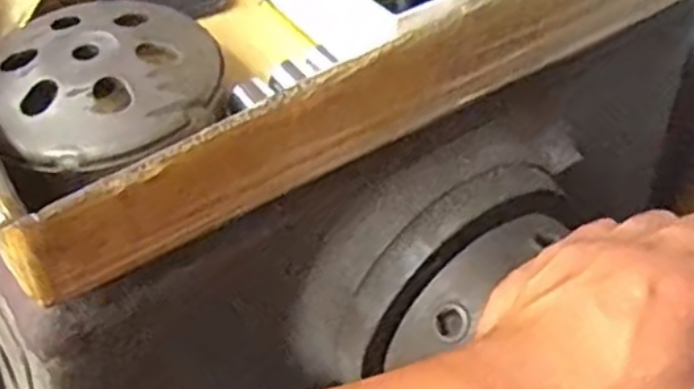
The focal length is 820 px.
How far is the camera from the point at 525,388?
0.35 metres

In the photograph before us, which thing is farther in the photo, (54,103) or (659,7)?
(659,7)

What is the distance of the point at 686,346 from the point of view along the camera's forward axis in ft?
1.18

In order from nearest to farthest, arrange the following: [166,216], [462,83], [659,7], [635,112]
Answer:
[166,216] < [462,83] < [659,7] < [635,112]

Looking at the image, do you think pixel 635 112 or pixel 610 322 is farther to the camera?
pixel 635 112

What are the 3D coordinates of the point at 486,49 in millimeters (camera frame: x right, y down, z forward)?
(70, -74, 430)

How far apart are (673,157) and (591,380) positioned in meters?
0.61

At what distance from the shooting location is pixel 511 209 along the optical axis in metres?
0.47

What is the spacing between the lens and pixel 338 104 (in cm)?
38.2

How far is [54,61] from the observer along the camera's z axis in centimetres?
39.9

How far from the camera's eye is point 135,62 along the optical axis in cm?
39.9

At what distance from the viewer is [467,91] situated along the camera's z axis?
44.5 cm

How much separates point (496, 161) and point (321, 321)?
0.14 metres

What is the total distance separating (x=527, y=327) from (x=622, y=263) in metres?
0.05

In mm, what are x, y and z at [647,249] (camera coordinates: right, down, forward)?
(133, 25, 384)

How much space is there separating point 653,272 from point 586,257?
0.03 meters

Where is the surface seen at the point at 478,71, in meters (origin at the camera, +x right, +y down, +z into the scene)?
(0.067, -0.064, 0.438)

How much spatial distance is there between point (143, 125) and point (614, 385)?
0.24 meters

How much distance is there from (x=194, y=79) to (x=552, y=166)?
24.4 cm

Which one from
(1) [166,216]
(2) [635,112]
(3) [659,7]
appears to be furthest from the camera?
(2) [635,112]

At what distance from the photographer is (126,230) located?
345mm

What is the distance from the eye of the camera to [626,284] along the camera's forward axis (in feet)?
1.23
